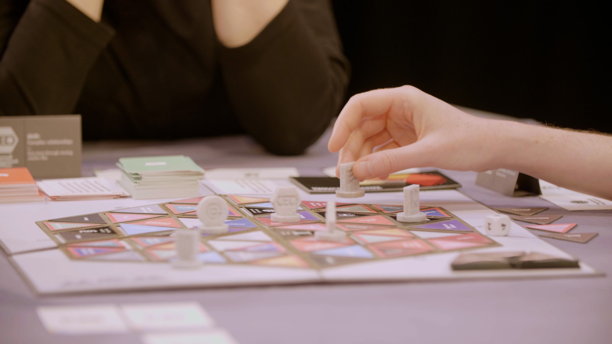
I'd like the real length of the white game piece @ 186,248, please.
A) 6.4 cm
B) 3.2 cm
B) 3.2 cm
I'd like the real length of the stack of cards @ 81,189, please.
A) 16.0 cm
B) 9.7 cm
B) 9.7 cm
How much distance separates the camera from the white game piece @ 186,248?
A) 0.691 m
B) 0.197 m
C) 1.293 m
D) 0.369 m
A) 0.691 m
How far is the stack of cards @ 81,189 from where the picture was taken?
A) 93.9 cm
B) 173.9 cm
A) 93.9 cm
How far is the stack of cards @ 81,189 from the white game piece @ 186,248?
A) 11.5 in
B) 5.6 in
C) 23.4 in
A) 11.5 in
